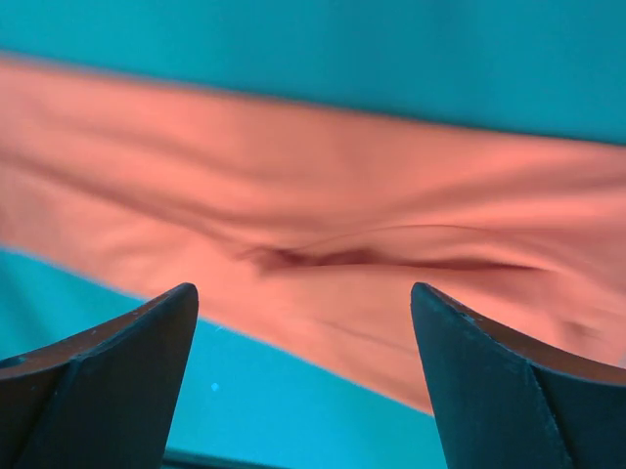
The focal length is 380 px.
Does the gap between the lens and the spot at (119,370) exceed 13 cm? No.
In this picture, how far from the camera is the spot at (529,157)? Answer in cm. 20.3 cm.
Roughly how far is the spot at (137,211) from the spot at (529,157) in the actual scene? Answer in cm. 30.3 cm.
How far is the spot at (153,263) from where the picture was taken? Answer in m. 0.357 m.
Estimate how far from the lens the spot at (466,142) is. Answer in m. 0.212 m.
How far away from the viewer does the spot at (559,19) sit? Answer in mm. 176 mm.
